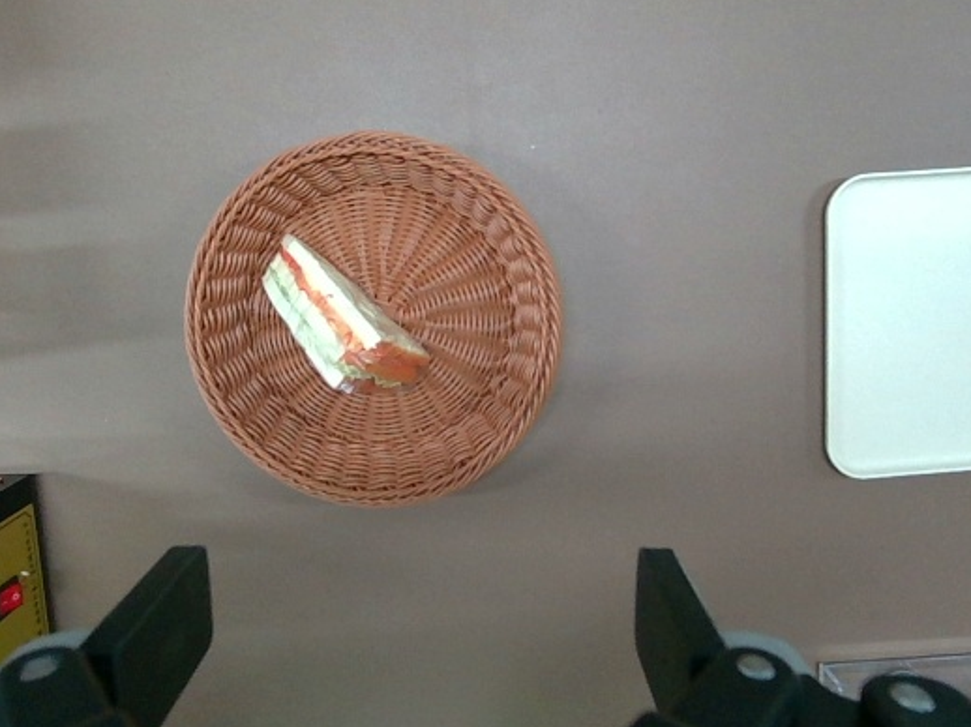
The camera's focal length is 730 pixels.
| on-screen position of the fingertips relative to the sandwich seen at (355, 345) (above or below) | below |
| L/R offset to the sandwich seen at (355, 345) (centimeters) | left by 7.3 |
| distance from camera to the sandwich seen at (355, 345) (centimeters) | 49.6 |
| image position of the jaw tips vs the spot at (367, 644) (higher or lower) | higher |
